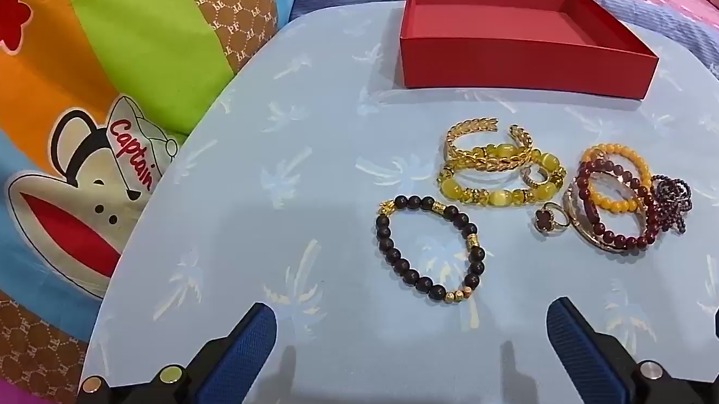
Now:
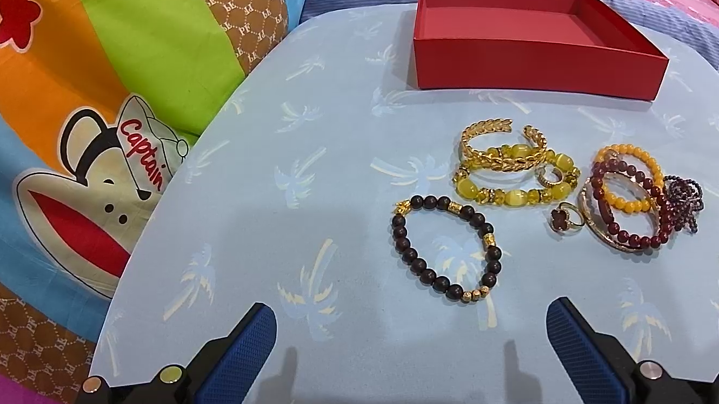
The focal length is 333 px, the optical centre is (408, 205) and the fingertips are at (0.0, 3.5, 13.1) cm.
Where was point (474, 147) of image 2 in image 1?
[459, 147]
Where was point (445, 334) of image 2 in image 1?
[428, 334]
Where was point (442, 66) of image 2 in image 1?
[429, 65]
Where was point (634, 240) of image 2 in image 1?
[620, 241]
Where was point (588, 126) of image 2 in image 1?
[575, 126]
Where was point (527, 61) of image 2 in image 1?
[513, 60]
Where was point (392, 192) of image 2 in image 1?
[376, 192]
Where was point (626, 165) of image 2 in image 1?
[613, 164]
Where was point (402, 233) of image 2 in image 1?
[386, 233]
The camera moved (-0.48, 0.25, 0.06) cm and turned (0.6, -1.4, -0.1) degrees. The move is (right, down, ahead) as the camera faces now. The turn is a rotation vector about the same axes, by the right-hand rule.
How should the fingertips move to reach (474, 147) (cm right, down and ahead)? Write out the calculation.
Match in image 1: (459, 147)
Lens distortion: small
With the camera's turn undone = (459, 147) rotated by (-0.6, 1.4, 0.1) degrees = (467, 150)
Disparity in x = 467 − 474 = -7 px, too small to triangulate
Estimated depth ≈ 22.8 cm
Right of the camera ≈ 4.7 cm
Down from the camera ≈ -4.0 cm
From the fingertips = (right, down, depth) − fingertips = (4.7, -4.0, 22.8) − (0.0, 3.5, 13.1) = (4.7, -7.5, 9.7) cm
Between the fingers? no
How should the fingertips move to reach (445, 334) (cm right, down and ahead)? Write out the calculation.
Match in image 1: (428, 334)
Lens distortion: small
With the camera's turn undone = (428, 334) rotated by (-0.6, 1.4, 0.1) degrees = (436, 338)
Disparity in x = 436 − 445 = -9 px, too small to triangulate
Estimated depth ≈ 15.2 cm
Right of the camera ≈ 1.8 cm
Down from the camera ≈ 6.2 cm
From the fingertips = (right, down, depth) − fingertips = (1.8, 6.2, 15.2) − (0.0, 3.5, 13.1) = (1.8, 2.7, 2.1) cm
Between the fingers? no
